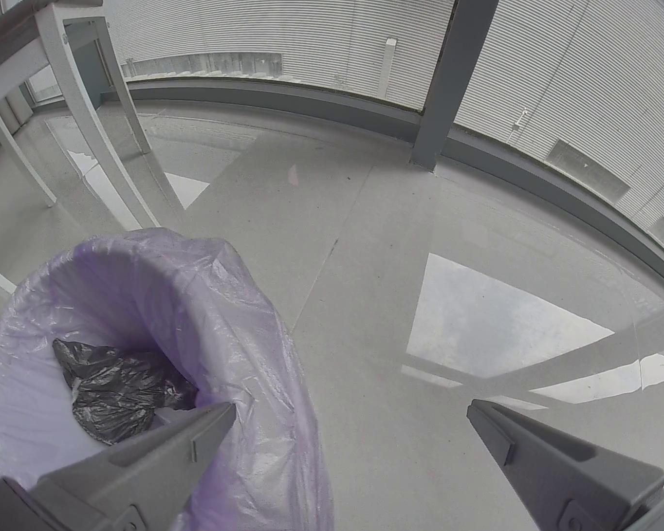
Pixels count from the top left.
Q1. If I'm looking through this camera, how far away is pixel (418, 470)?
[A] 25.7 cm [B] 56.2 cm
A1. [A]

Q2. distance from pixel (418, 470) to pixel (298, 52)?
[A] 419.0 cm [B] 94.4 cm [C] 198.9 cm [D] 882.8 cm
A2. [B]

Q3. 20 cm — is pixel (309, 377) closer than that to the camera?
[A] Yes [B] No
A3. [B]

